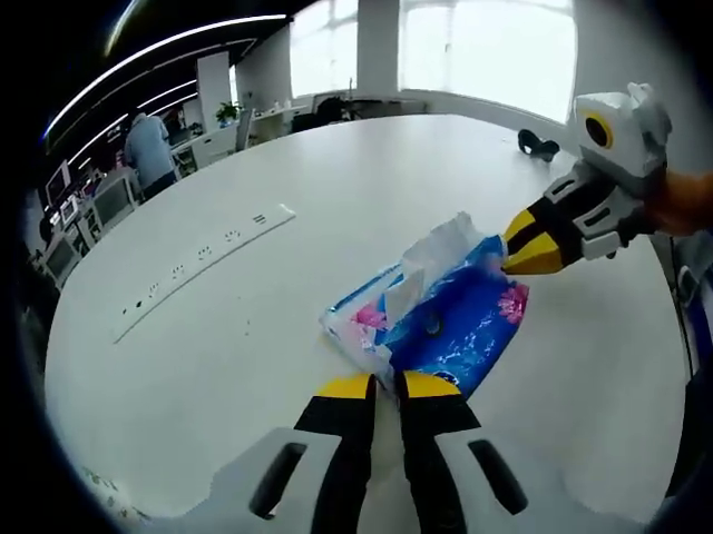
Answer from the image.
The offset in depth of the surface at 497,208 relative to the surface at 519,362 is 15.6 cm.
From the camera's viewpoint, the closer of the surface at 330,237 and the white table at 279,167 is the surface at 330,237.
Straight-line distance, the surface at 287,418 to the white table at 279,167: 46.1 cm.
Given the surface at 520,349 and the surface at 287,418, the farther one from the lens is the surface at 520,349.
In this image, the depth of the surface at 295,183 is roughly 34.9 cm.
By my estimate, the surface at 491,108 is 150.4 cm from the camera.
